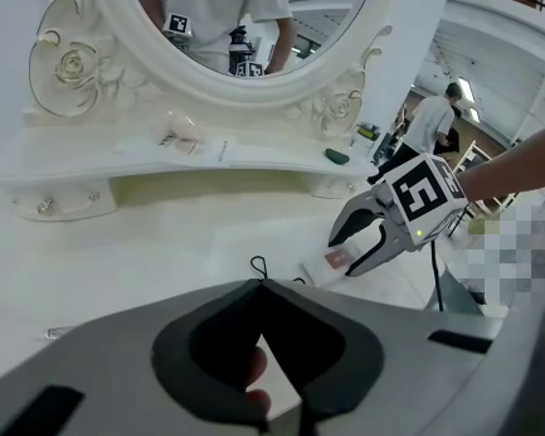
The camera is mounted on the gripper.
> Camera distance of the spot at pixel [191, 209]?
0.290 m.
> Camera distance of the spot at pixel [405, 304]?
0.297 m.
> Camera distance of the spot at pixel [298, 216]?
0.368 m.
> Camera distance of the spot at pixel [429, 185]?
0.170 m.
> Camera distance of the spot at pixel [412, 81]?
0.481 m.
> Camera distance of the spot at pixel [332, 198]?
0.455 m.
